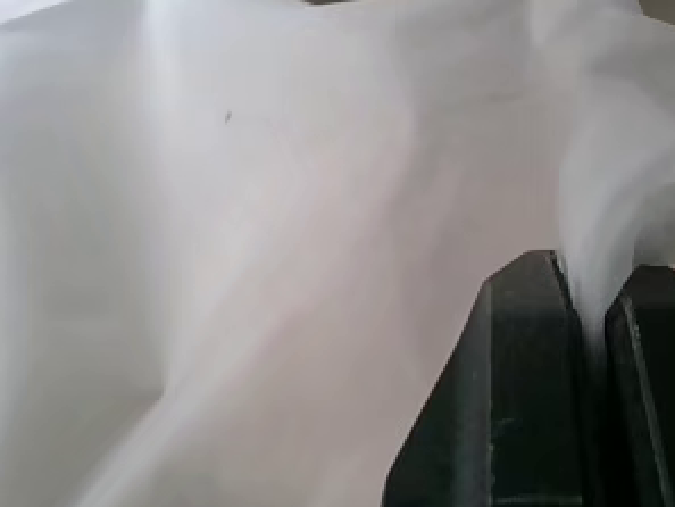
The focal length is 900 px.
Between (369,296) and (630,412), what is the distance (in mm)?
57

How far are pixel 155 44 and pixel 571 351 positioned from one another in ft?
0.460

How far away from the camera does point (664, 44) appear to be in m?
0.137

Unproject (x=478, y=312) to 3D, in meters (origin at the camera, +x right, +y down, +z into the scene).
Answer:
(0.012, 0.005, 0.077)

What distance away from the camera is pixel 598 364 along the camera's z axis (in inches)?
2.94

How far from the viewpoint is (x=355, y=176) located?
0.132 meters

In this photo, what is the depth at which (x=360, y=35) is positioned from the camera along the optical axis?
158 millimetres

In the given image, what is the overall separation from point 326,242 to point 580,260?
1.98 inches

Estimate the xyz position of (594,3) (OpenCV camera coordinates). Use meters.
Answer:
(0.044, -0.043, 0.147)

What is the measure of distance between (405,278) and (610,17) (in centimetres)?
6.1

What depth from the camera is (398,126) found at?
136 mm

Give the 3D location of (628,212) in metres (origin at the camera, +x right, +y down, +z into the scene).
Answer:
(0.029, -0.004, 0.088)

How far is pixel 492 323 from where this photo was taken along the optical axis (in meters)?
0.075

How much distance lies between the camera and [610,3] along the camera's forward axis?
148mm

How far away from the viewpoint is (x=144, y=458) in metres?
0.123

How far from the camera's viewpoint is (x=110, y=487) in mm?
123

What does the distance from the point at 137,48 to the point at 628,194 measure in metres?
0.128
